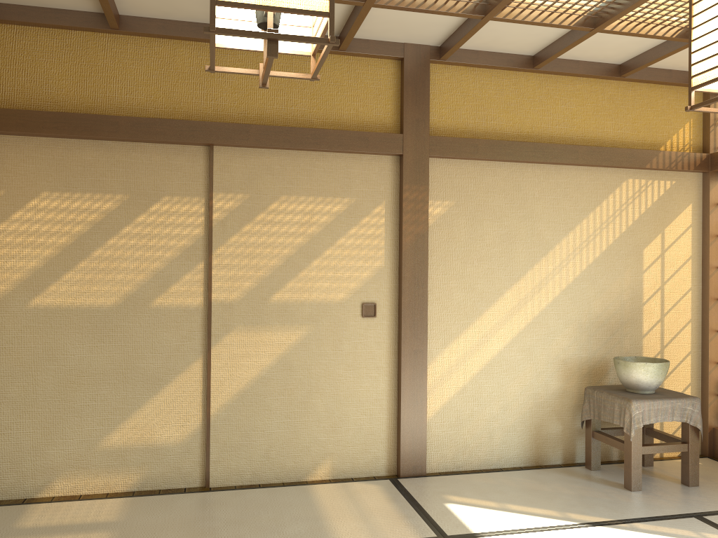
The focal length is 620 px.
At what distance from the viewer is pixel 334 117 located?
425cm

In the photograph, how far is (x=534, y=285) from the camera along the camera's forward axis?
4585mm

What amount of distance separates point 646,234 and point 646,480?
1819 mm

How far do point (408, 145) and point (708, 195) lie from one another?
2.47m

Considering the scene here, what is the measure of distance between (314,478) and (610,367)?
2.37 meters

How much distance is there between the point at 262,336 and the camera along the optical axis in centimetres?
413

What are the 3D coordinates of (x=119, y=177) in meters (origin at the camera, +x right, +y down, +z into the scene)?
(-1.52, -0.58, 3.95)

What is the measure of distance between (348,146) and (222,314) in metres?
1.40

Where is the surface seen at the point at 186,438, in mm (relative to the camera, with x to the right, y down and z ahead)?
(-1119, 1105, 4041)

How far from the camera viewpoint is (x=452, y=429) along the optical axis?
443cm

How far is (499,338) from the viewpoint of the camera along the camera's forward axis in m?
4.52

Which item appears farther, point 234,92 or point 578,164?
point 578,164

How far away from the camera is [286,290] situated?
4.17m

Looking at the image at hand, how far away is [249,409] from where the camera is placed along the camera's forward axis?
4108 mm

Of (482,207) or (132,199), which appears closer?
(132,199)

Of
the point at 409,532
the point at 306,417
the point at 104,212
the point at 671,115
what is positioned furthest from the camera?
the point at 671,115

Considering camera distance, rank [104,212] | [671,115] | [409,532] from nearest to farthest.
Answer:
[409,532] < [104,212] < [671,115]

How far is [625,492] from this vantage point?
13.2ft

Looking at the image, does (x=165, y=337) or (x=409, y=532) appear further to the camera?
(x=165, y=337)

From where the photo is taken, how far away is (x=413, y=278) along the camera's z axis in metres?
4.29

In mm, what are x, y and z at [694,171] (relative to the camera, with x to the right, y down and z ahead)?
(2620, -764, 4856)

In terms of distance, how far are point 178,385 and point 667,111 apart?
13.7 feet

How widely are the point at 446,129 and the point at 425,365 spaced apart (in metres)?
1.68
